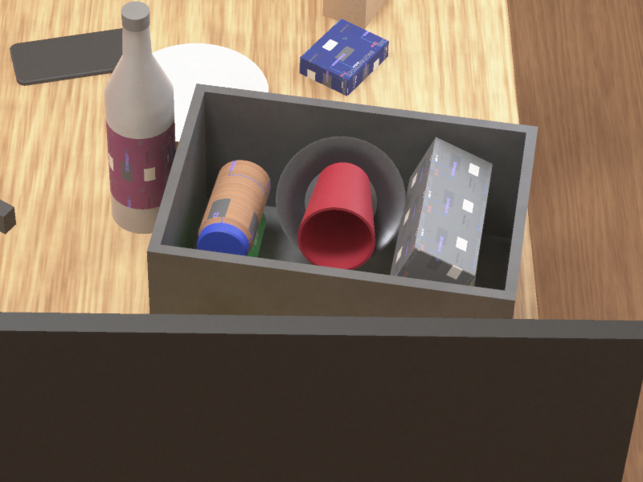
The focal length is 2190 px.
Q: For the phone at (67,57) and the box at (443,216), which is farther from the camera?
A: The phone.
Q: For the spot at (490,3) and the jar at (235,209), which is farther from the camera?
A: The spot at (490,3).
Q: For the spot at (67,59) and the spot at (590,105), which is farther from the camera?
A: The spot at (590,105).
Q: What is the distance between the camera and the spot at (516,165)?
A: 7.9 ft.
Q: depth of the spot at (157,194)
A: 8.1 ft.
